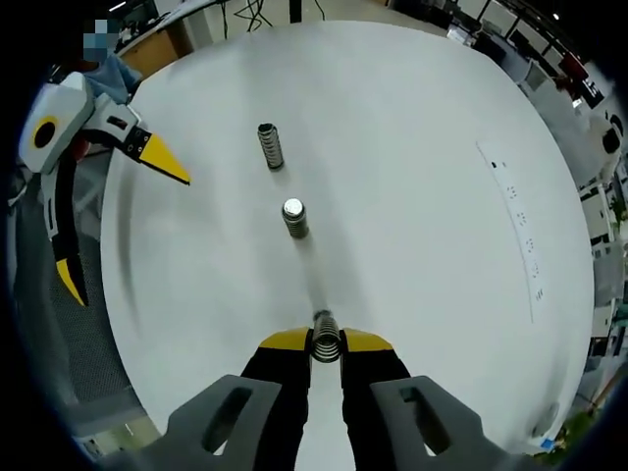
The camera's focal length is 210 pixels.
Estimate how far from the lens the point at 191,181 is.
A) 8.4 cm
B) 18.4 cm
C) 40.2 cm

B)

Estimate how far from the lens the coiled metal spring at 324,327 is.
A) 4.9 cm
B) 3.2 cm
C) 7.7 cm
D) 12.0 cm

D)

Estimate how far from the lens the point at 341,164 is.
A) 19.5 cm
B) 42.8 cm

A)

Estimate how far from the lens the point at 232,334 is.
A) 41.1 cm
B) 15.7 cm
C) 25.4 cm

B)

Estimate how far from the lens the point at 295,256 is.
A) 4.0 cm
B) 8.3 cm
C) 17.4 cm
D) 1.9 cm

C)

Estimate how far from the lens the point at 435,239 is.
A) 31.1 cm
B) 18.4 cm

B)

